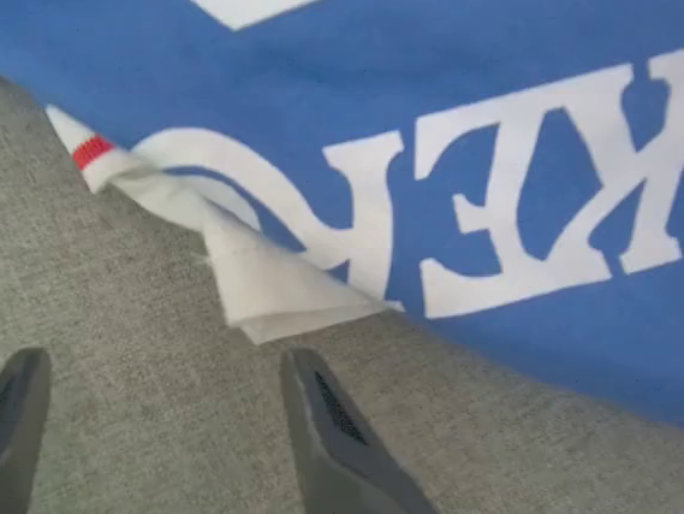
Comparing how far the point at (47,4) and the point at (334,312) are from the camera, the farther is the point at (334,312).
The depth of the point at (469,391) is 15 cm.
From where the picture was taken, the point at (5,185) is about 13 cm away.
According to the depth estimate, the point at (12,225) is 12 cm from the camera.
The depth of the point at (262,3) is 12 cm.
